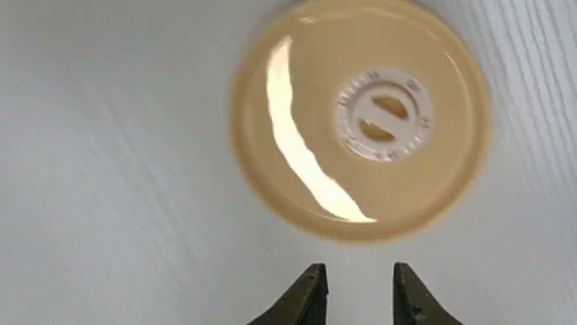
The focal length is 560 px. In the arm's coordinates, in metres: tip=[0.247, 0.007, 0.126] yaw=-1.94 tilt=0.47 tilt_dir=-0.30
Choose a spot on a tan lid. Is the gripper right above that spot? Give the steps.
Tan lid: at (361, 120)
Going straight down, the gripper lands at: (367, 138)
Offset right in the image ≈ -0.003 m
Offset up in the image ≈ 0.008 m
Image right, in the arm's axes = (cos(yaw), sin(yaw)) = (cos(-1.94), sin(-1.94)) = (-0.361, -0.933)
Image up, in the arm's axes = (-sin(yaw), cos(yaw)) = (0.933, -0.361)
Move = offset right × image right + offset up × image up = -0.003 × (-0.361, -0.933) + 0.008 × (0.933, -0.361) = (0.009, 0.000) m
New position = tip + move = (0.247, 0.007) + (0.009, 0.000) = (0.256, 0.007) m
Length of the move = √(0.009² + 0.000²) = 0.009 m
Lined up (within 0.02 m)? 0.009 < 0.02, so yes
